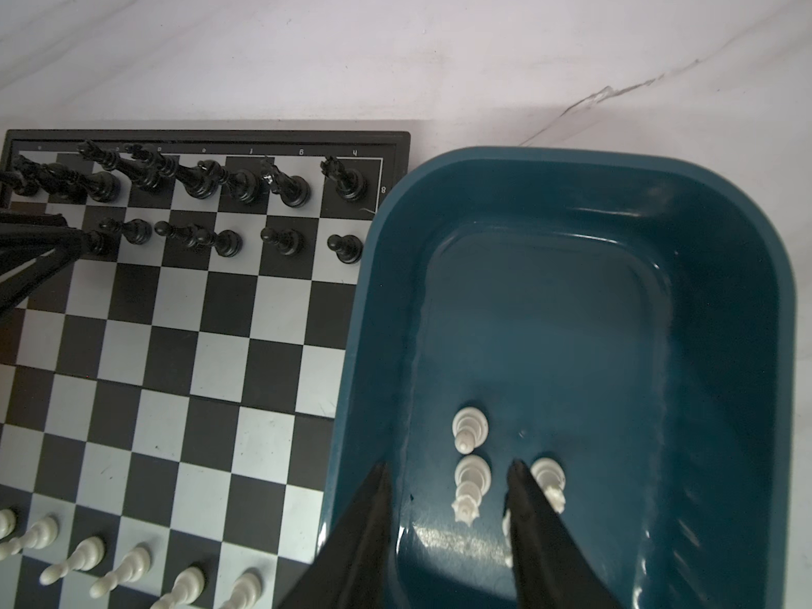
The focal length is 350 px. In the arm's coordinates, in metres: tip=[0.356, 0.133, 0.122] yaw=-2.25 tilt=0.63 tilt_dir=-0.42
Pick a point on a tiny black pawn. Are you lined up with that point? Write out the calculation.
Tiny black pawn: pixel (284, 239)
Spot straight below the gripper: (474, 404)
Error right in the picture ≈ -0.105 m
Error up in the picture ≈ 0.087 m
Picture right, in the arm's axes = (cos(yaw), sin(yaw)) = (cos(-2.25), sin(-2.25)) = (-0.628, -0.778)
Picture up, in the arm's axes = (-sin(yaw), cos(yaw)) = (0.778, -0.628)
Move = error right × picture right + error up × picture up = -0.105 × (-0.628, -0.778) + 0.087 × (0.778, -0.628) = (0.134, 0.027) m
Goal = tip + move = (0.356, 0.133) + (0.134, 0.027) = (0.490, 0.160) m
Length of the move = √(0.134² + 0.027²) = 0.137 m
Lined up (within 0.02 m)? 0.137 ≥ 0.02, so no
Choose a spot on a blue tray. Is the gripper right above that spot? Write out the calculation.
Blue tray: pixel (577, 293)
Spot straight below the gripper: (474, 404)
Error right in the picture ≈ 0.059 m
Error up in the picture ≈ 0.058 m
Picture right, in the arm's axes = (cos(yaw), sin(yaw)) = (cos(-2.25), sin(-2.25)) = (-0.628, -0.778)
Picture up, in the arm's axes = (-sin(yaw), cos(yaw)) = (0.778, -0.628)
Move = error right × picture right + error up × picture up = 0.059 × (-0.628, -0.778) + 0.058 × (0.778, -0.628) = (0.008, -0.082) m
Goal = tip + move = (0.356, 0.133) + (0.008, -0.082) = (0.364, 0.051) m
Length of the move = √(0.008² + (-0.082)²) = 0.082 m
Lined up (within 0.02 m)? 0.082 ≥ 0.02, so no
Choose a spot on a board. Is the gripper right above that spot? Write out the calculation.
Board: pixel (153, 392)
Spot straight below the gripper: (474, 404)
Error right in the picture ≈ -0.198 m
Error up in the picture ≈ 0.003 m
Picture right, in the arm's axes = (cos(yaw), sin(yaw)) = (cos(-2.25), sin(-2.25)) = (-0.628, -0.778)
Picture up, in the arm's axes = (-sin(yaw), cos(yaw)) = (0.778, -0.628)
Move = error right × picture right + error up × picture up = -0.198 × (-0.628, -0.778) + 0.003 × (0.778, -0.628) = (0.127, 0.152) m
Goal = tip + move = (0.356, 0.133) + (0.127, 0.152) = (0.483, 0.285) m
Length of the move = √(0.127² + 0.152²) = 0.198 m
Lined up (within 0.02 m)? 0.198 ≥ 0.02, so no
